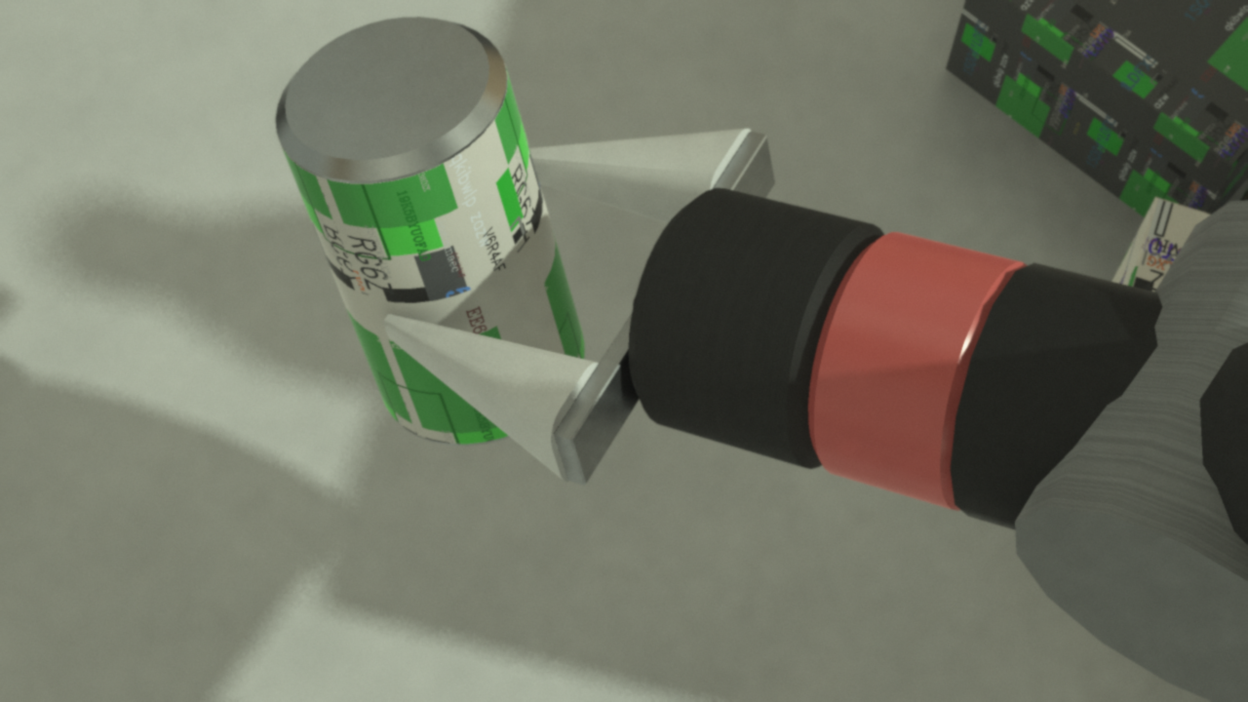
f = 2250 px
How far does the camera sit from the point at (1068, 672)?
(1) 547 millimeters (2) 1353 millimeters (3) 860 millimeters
(3)
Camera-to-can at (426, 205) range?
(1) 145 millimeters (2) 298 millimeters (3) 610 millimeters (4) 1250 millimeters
(3)
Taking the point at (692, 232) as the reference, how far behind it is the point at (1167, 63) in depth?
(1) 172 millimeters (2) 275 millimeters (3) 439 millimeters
(2)
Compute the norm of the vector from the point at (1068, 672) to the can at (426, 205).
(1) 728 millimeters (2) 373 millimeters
(2)
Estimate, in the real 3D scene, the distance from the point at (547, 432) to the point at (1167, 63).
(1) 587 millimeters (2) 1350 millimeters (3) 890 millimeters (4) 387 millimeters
(4)
